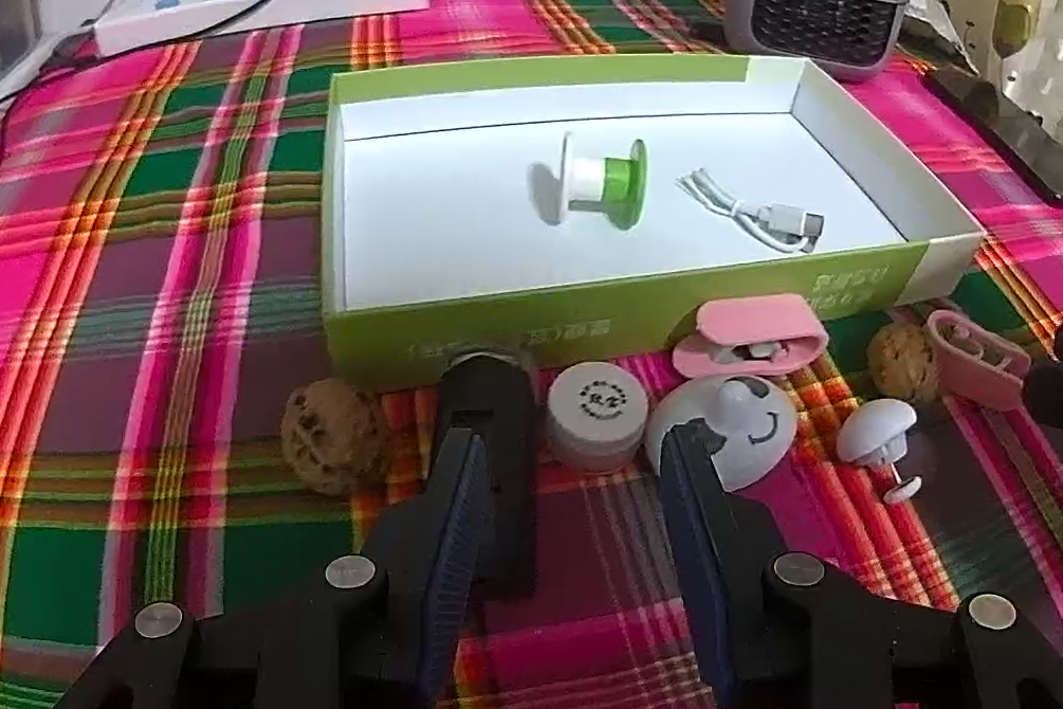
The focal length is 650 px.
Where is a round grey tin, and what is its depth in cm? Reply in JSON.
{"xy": [596, 406], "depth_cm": 17.0}
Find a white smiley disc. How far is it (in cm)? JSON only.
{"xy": [728, 417], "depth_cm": 16.4}
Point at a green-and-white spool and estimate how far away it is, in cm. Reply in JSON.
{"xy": [596, 185], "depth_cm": 24.1}
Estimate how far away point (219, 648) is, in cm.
6.4
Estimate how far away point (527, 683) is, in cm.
13.1
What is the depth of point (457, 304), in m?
0.168
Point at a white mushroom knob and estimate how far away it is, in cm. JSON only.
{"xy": [876, 432], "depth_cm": 16.7}
